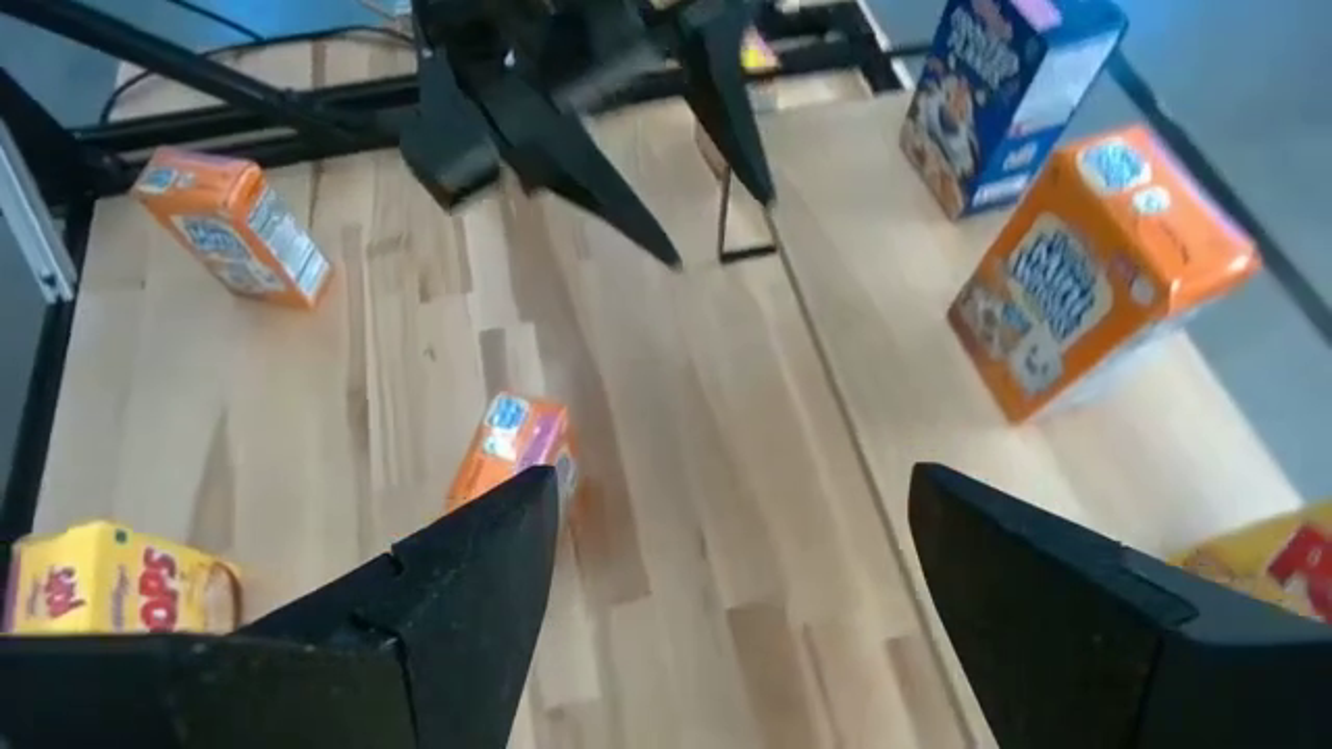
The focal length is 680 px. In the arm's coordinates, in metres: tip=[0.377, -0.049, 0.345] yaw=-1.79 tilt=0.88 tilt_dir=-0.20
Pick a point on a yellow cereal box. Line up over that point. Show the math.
Yellow cereal box: pixel (1270, 560)
Where the gripper would land: (705, 692)
Gap right in the image: about 0.208 m
Gap up in the image: about 0.028 m
Image right, in the arm's axes = (cos(yaw), sin(yaw)) = (cos(-1.79), sin(-1.79)) = (-0.217, -0.976)
Image up, in the arm's axes = (-sin(yaw), cos(yaw)) = (0.976, -0.217)
Move = gap right * image right + gap up * image up = 0.208 * (-0.217, -0.976) + 0.028 * (0.976, -0.217) = (-0.018, -0.209) m
Goal = tip + move = (0.377, -0.049) + (-0.018, -0.209) = (0.359, -0.258) m
Distance to move = sqrt((-0.018)^2 + (-0.209)^2) = 0.210 m
Already lined up (within 0.02 m)? 0.210 >= 0.02, so no
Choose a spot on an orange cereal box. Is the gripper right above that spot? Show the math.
Orange cereal box: pixel (525, 437)
Where the gripper would land: (705, 692)
Gap right in the image: about -0.098 m
Gap up in the image: about 0.112 m
Image right, in the arm's axes = (cos(yaw), sin(yaw)) = (cos(-1.79), sin(-1.79)) = (-0.217, -0.976)
Image up, in the arm's axes = (-sin(yaw), cos(yaw)) = (0.976, -0.217)
Move = gap right * image right + gap up * image up = -0.098 * (-0.217, -0.976) + 0.112 * (0.976, -0.217) = (0.131, 0.071) m
Goal = tip + move = (0.377, -0.049) + (0.131, 0.071) = (0.508, 0.022) m
Distance to move = sqrt(0.131^2 + 0.071^2) = 0.149 m
Lined up (within 0.02 m)? 0.149 >= 0.02, so no
